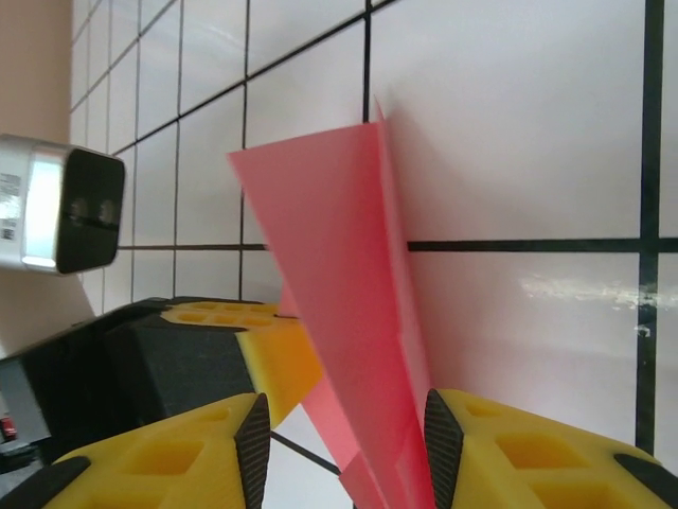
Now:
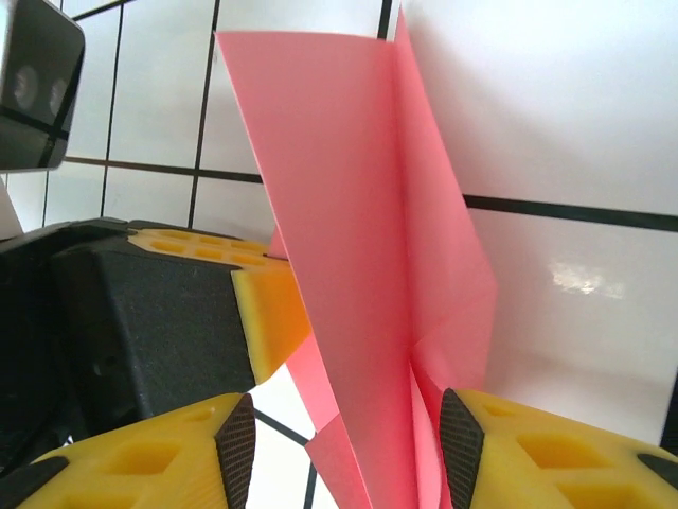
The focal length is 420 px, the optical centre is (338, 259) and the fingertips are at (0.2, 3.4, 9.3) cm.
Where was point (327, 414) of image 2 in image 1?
[349, 452]
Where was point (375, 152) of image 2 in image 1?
[362, 217]
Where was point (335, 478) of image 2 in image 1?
[366, 505]
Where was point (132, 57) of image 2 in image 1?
[188, 161]
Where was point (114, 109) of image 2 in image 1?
[178, 203]
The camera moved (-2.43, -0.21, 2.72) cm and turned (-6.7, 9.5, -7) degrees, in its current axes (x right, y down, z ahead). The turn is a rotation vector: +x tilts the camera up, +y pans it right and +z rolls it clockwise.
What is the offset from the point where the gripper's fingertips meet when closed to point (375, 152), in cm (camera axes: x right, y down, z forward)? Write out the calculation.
Same point in image 1: (362, 217)
Lens distortion: small
Corrected for the turn = (362, 217) rotated by (6.7, -9.5, 7) degrees = (300, 165)
Parallax in x = 300 − 375 = -75 px
Pixels from centre = 300 − 338 = -38 px
Depth = (focal length × move right − pixels from centre × move ahead) / parallax = (420 × (-2.43) − (-38) × 2.72) / (-75) = (-1020.6 − (-103.36)) / (-75) = -917.24 / (-75) = 12.2 cm
Right of the camera = (x − centre x) × depth / focal length = (375 − 338) × 12.2 / 420 = 1.1 cm
Down from the camera = (y − centre y) × depth / focal length = (152 − 259) × 12.2 / 420 = -3.1 cm
Offset = (right, down, depth) − fingertips = (1.1, -3.1, 12.2) − (0.2, 3.4, 9.3) = (0.9, -6.5, 2.9) cm
If I closed now, would that point be between the fingertips? no
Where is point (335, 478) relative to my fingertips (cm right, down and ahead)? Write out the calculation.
Same point in image 1: (366, 505)
Lens distortion: small
Corrected for the turn = (366, 505) rotated by (6.7, -9.5, 7) degrees = (271, 442)
Parallax in x = 271 − 335 = -64 px
Pixels from centre = 271 − 338 = -67 px
Depth = (focal length × move right − pixels from centre × move ahead) / parallax = (420 × (-2.43) − (-67) × 2.72) / (-64) = (-1020.6 − (-182.24)) / (-64) = -838.36 / (-64) = 13.1 cm
Right of the camera = (x − centre x) × depth / focal length = (335 − 338) × 13.1 / 420 = -0.1 cm
Down from the camera = (y − centre y) × depth / focal length = (478 − 259) × 13.1 / 420 = 6.8 cm
Offset = (right, down, depth) − fingertips = (-0.1, 6.8, 13.1) − (0.2, 3.4, 9.3) = (-0.3, 3.4, 3.8) cm
If I closed now, would that point be between the fingertips? no
